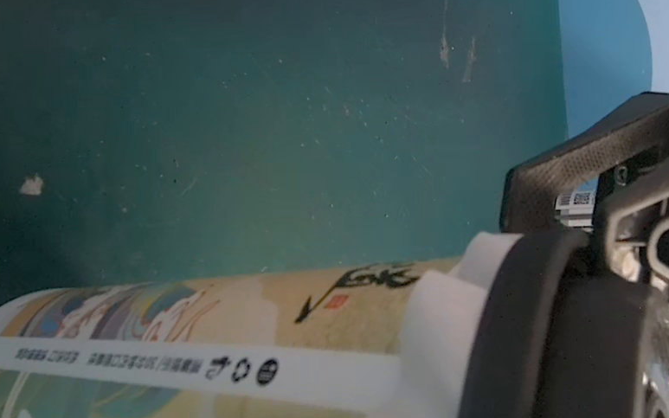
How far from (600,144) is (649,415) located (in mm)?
92

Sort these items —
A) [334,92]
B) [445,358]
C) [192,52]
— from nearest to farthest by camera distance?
[445,358] → [192,52] → [334,92]

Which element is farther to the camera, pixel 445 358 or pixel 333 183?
pixel 333 183

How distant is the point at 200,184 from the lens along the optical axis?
242 millimetres

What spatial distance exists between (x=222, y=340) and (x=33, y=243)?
0.307 ft

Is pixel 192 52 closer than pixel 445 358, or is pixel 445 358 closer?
pixel 445 358

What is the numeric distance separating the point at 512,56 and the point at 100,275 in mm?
375

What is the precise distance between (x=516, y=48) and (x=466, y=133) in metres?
0.125

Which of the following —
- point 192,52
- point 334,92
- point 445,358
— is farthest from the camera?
point 334,92

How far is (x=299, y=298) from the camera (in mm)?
129

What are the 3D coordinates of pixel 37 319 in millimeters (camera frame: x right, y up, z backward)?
(-74, -25, -178)

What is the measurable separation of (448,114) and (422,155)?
0.045 meters

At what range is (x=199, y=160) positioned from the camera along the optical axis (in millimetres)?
241

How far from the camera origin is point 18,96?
0.193 m

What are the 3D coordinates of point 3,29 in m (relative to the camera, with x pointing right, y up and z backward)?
(-0.093, 0.050, -0.187)

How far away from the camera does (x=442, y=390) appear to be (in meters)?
0.092

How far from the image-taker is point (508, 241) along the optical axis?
0.102 m

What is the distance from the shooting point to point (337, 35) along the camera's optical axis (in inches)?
11.75

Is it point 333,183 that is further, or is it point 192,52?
point 333,183

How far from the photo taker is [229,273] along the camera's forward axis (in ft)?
0.836

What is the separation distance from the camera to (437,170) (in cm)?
37.9

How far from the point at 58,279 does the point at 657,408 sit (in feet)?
0.585

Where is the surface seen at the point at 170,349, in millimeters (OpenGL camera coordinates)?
(-34, -27, -144)
